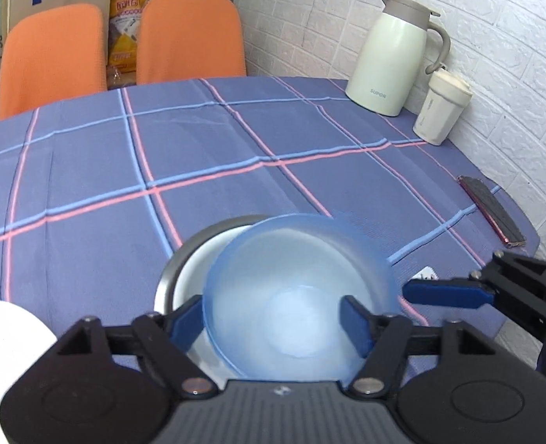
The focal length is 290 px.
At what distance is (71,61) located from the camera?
0.57 meters

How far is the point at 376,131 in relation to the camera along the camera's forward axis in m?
0.47

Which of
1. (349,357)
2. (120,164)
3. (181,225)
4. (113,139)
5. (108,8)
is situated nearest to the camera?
(349,357)

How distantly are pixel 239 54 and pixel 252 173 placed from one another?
30.66 inches

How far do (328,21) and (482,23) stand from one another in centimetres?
46.7

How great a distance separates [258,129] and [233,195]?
0.468 ft

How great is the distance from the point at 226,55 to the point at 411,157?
28.81 inches

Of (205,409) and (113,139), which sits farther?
(113,139)

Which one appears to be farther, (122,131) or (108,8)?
(108,8)

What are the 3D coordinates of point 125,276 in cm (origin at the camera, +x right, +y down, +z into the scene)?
(-11.0, 4.0, 19.5)

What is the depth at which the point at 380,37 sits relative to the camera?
0.45m

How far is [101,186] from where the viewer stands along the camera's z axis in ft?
0.82

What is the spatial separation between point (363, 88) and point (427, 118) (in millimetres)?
142

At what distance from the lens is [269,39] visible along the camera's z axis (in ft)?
3.14

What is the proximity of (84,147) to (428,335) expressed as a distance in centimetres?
36.8

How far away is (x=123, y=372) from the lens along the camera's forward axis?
5.8 cm

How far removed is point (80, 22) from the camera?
0.53 m

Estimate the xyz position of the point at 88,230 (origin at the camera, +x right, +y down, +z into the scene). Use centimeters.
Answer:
(-15.8, 0.6, 21.3)

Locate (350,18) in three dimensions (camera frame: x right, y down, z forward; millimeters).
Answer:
(206, -564, 639)

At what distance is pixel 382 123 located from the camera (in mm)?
510

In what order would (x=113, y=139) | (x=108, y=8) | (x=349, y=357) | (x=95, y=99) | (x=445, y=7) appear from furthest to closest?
(x=108, y=8), (x=445, y=7), (x=95, y=99), (x=113, y=139), (x=349, y=357)

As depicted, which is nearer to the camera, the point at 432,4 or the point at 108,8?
the point at 432,4

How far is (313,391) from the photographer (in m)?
0.06
